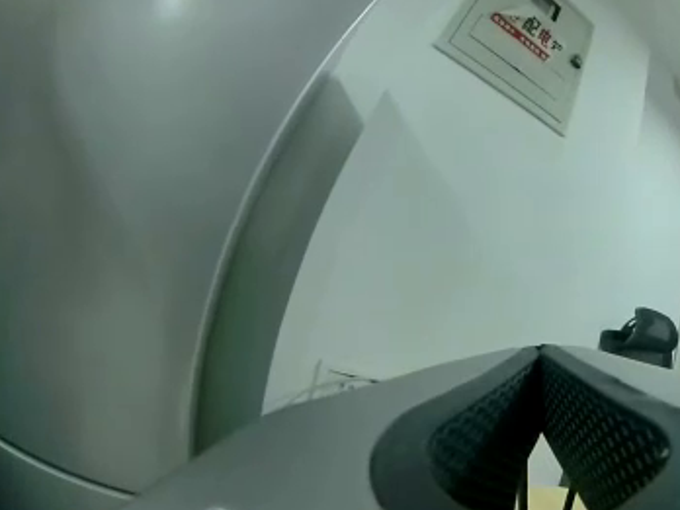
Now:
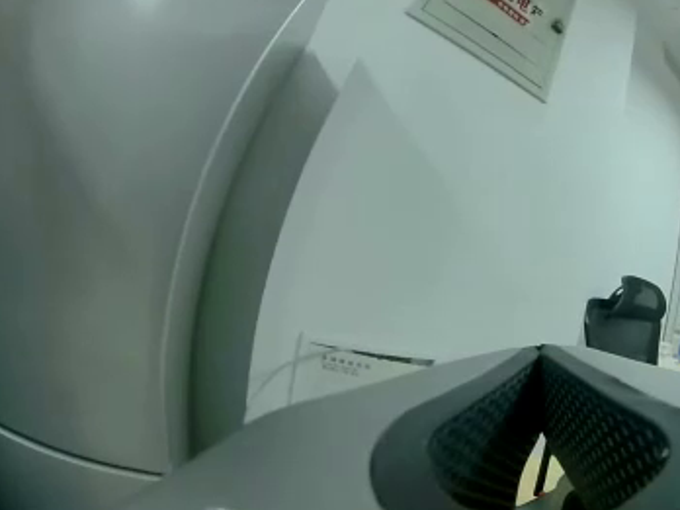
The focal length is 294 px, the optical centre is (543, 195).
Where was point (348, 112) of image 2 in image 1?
[375, 142]
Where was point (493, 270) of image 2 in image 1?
[510, 302]
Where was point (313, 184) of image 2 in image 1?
[338, 212]
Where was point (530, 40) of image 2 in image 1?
[550, 74]
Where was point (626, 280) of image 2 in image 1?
[638, 311]
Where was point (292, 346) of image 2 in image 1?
[310, 374]
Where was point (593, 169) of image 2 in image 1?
[608, 201]
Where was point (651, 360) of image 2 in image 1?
hidden
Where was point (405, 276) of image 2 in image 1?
[425, 306]
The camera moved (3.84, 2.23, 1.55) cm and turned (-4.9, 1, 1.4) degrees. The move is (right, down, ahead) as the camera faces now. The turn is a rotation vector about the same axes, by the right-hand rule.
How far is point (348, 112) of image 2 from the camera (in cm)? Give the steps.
In image 1: (375, 142)
Lens distortion: too large to triangulate
Estimated depth ≈ 55.5 cm
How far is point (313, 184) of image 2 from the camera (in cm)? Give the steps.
In image 1: (338, 212)
Lens distortion: too large to triangulate
Estimated depth ≈ 50.5 cm
